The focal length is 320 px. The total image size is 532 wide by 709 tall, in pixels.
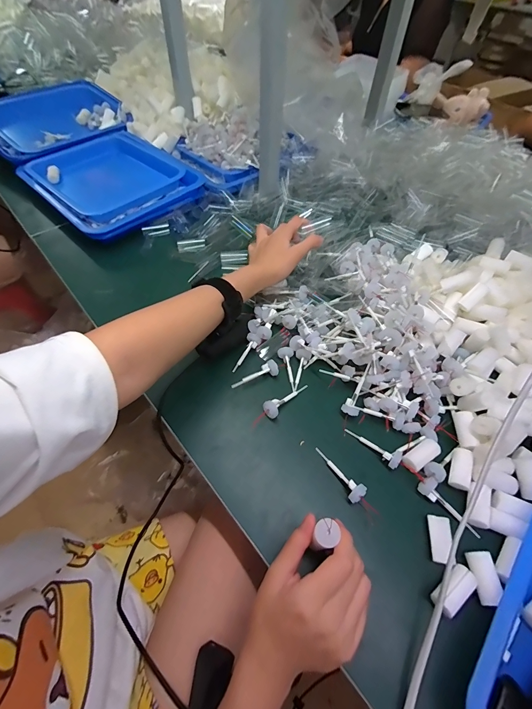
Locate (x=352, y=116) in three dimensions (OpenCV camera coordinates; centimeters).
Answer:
(17.0, -46.6, 62.3)

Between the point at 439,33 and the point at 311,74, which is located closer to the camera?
the point at 311,74

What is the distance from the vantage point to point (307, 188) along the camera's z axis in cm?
66.6

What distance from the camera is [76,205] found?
26.27 inches

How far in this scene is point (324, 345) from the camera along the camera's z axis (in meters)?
0.414

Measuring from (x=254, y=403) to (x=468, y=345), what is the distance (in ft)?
1.017

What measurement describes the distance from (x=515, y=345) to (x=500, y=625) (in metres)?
0.330

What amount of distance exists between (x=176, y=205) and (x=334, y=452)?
53.2 cm

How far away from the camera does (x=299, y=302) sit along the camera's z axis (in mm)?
472

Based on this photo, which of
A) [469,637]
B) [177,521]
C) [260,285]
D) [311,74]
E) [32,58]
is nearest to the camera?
[469,637]

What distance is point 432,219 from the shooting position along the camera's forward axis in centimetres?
58.3

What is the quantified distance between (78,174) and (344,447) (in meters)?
0.796

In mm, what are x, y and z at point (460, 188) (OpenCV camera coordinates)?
(364, -310, 595)

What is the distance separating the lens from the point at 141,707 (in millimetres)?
330

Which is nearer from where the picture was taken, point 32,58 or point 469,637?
point 469,637

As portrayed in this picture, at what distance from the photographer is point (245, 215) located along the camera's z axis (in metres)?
0.628

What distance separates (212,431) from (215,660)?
0.717 ft

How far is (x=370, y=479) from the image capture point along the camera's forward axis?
347mm

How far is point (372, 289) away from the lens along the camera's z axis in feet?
1.403

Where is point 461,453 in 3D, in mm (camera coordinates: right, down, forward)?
(216, 109, 351)

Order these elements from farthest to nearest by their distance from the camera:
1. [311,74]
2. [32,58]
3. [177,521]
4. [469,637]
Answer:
1. [32,58]
2. [311,74]
3. [177,521]
4. [469,637]

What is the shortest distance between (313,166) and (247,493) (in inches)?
25.91
